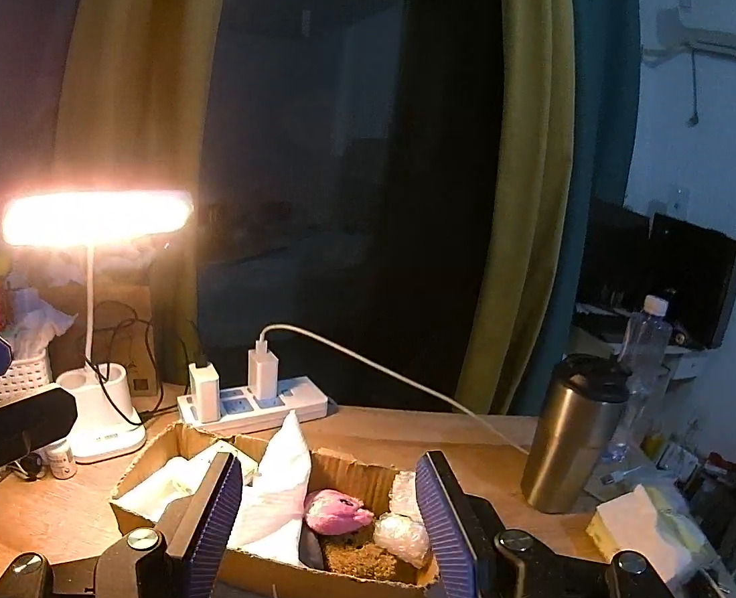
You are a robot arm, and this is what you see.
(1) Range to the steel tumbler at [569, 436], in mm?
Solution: 353 mm.
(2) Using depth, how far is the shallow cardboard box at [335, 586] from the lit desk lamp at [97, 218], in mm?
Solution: 312 mm.
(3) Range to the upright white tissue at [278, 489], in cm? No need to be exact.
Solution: 29 cm.
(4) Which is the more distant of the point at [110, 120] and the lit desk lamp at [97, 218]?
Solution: The point at [110, 120].
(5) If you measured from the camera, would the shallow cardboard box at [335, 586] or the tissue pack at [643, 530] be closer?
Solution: The shallow cardboard box.
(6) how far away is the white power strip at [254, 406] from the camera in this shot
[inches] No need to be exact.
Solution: 19 in.
